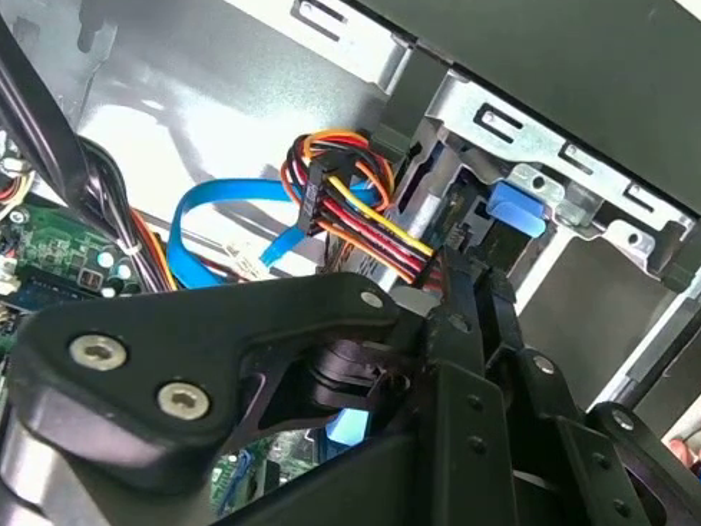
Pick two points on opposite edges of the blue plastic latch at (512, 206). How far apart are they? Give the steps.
True span ≈ 1.7 cm
Edges: (490, 195), (545, 224)
Span in pixels = √((545 − 490)² + (224 − 195)²) = 62 px
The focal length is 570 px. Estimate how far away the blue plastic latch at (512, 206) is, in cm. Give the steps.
Distance from the camera = focal length × true span / span in pixels = 570 × 1.7 / 62 = 15.6 cm
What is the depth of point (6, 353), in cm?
30.6
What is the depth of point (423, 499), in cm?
7.4
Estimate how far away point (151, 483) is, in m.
0.069
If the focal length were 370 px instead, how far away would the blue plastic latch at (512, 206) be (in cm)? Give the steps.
Distance from the camera = focal length × true span / span in pixels = 370 × 1.7 / 62 = 10.1 cm
